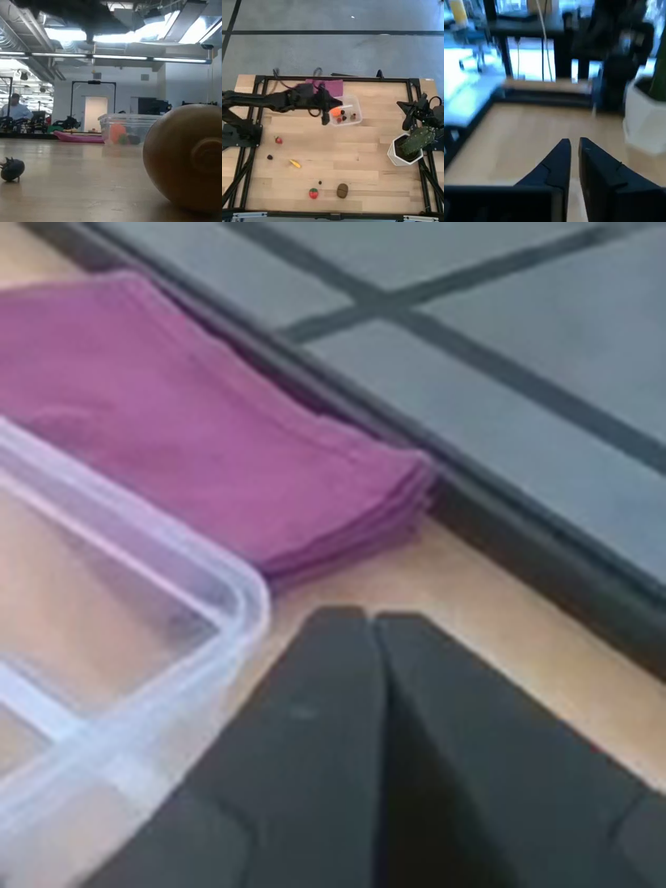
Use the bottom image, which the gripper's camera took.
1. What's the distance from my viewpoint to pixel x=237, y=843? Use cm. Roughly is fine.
7 centimetres
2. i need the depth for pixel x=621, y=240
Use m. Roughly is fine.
2.84 metres
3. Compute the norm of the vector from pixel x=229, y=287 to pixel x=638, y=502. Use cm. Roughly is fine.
92 centimetres
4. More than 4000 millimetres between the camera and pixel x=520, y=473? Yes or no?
No
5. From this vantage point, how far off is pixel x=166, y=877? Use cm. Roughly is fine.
7 centimetres
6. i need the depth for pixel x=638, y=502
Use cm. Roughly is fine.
208 centimetres
